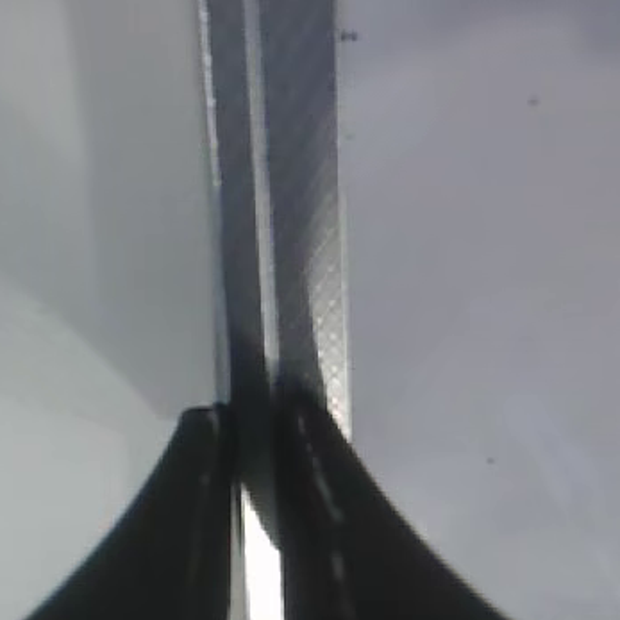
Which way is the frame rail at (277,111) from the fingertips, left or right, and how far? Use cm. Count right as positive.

0.3

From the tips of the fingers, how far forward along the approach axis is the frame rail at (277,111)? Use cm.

2.2

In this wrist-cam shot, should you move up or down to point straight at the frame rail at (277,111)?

up

